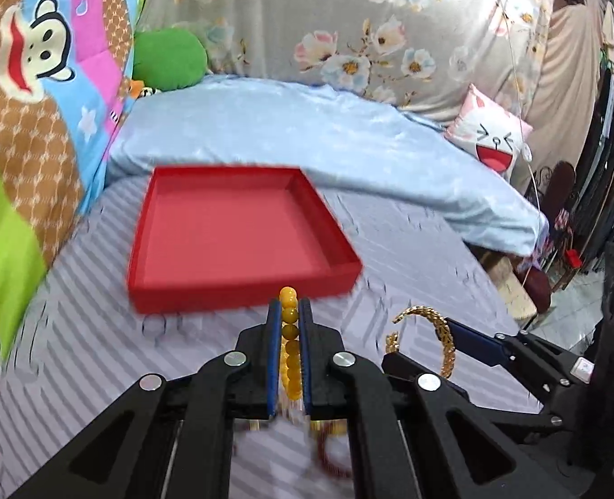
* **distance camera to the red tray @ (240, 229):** 36 centimeters
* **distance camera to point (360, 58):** 96 centimeters
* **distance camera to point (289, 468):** 17 centimeters
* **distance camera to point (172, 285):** 22 centimeters
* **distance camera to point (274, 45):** 89 centimeters
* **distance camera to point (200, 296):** 24 centimeters
